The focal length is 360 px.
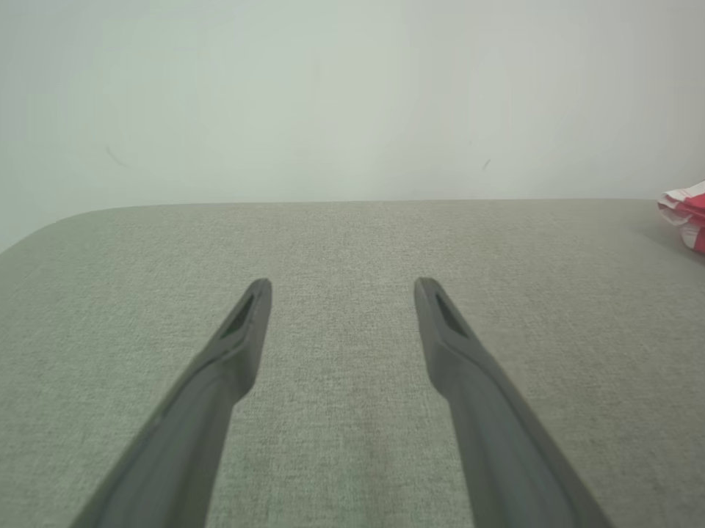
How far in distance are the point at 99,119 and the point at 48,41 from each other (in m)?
0.11

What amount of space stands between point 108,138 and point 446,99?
508 mm

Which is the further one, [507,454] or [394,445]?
[394,445]

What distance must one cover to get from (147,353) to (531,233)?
0.34 meters

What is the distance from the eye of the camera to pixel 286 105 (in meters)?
0.52

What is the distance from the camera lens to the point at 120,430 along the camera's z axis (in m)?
0.17

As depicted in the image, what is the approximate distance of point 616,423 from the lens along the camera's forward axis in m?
0.18

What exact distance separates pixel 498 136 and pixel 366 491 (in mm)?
563

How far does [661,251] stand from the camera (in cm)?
32.3

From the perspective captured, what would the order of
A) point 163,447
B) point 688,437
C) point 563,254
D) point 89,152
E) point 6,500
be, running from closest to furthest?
point 163,447 → point 6,500 → point 688,437 → point 563,254 → point 89,152

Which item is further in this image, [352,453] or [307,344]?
[307,344]

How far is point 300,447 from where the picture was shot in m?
0.17

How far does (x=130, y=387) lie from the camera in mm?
192

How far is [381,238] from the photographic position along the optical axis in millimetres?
331

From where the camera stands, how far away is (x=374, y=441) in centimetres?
17.3

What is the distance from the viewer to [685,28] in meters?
0.52

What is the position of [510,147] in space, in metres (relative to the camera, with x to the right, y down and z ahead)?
(0.252, -0.186, 0.583)

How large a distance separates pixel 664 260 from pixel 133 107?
657mm

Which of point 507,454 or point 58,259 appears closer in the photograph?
point 507,454

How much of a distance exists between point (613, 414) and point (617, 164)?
22.86 inches

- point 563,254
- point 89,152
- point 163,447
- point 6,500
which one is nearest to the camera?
point 163,447

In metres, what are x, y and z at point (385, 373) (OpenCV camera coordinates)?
(0.019, 0.064, 0.203)

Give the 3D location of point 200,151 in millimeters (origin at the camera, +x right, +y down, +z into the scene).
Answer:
(-232, -173, 540)
